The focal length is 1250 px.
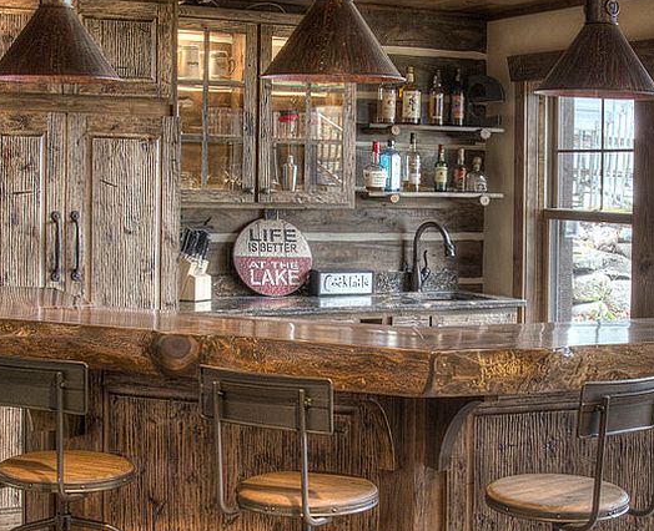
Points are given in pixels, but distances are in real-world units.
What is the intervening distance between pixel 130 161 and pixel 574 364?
9.27ft

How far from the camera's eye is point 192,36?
6251 millimetres

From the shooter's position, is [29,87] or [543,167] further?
[543,167]

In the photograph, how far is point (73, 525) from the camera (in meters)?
3.63

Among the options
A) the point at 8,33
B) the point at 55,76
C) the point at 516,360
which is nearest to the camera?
the point at 516,360

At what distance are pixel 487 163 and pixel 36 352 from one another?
417cm

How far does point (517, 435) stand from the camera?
382cm

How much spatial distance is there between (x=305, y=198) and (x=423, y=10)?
1.40 meters

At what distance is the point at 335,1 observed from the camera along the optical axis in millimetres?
3778

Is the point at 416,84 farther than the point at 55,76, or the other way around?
the point at 416,84

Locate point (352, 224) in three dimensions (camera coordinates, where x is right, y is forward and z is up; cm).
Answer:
(14, 701, 22)

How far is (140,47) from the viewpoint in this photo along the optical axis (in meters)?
5.72

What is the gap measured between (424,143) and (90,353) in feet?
12.7

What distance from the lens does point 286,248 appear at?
6720 millimetres

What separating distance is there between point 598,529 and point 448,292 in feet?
10.7

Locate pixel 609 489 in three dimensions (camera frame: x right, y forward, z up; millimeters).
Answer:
(768, 3436, -610)

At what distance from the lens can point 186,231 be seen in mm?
6483

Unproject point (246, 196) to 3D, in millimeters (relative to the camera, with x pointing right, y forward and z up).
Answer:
(-408, 6345, 350)

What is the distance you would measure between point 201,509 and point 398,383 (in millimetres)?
889

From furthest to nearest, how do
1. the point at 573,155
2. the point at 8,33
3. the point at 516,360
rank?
the point at 573,155
the point at 8,33
the point at 516,360

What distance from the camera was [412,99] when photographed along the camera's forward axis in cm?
691

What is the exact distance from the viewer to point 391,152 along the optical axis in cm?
691

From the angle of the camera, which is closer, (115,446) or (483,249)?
(115,446)
